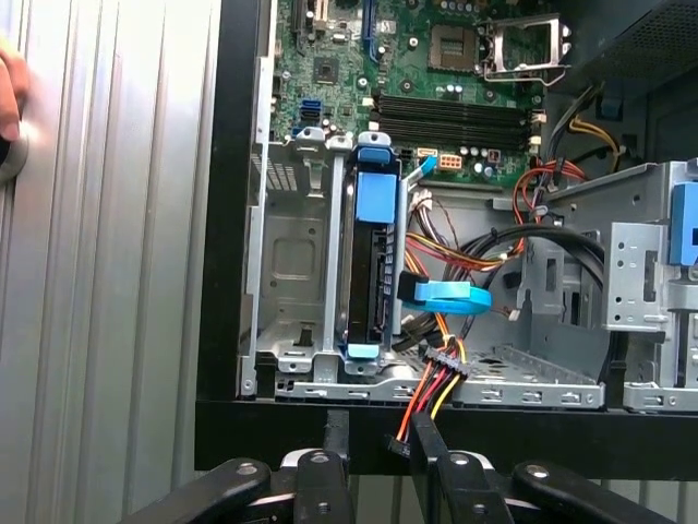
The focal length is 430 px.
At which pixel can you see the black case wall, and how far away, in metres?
[545,438], 0.224 metres

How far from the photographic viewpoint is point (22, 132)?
36.8cm

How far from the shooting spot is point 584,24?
348 mm

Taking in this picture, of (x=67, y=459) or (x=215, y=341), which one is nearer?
(x=215, y=341)

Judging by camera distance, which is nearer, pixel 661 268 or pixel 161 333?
pixel 661 268

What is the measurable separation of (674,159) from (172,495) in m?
0.451

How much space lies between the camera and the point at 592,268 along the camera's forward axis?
0.280 metres

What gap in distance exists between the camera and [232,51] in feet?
0.701

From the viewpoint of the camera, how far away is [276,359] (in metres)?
0.228

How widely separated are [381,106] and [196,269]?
21.7 cm

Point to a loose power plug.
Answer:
(435, 365)

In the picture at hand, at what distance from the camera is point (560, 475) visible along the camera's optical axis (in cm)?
10.8

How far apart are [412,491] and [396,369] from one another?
8.48 inches

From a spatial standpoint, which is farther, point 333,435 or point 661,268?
point 661,268

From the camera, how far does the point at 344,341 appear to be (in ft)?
0.788

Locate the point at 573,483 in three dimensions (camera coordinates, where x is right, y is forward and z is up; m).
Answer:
(0.055, 0.105, -0.053)

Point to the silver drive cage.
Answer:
[289, 261]

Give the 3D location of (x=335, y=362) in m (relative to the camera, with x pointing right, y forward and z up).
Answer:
(-0.008, 0.237, -0.052)

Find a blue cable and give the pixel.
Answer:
(448, 295)

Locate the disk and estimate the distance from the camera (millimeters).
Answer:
(372, 274), 239 millimeters

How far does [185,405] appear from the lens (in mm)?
384

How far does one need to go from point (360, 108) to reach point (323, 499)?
34.6 cm
